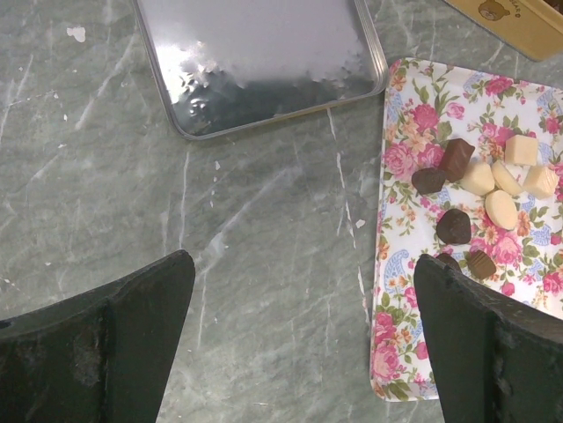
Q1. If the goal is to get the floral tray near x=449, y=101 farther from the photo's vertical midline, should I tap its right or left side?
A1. Left

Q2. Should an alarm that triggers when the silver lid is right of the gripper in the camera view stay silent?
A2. Yes

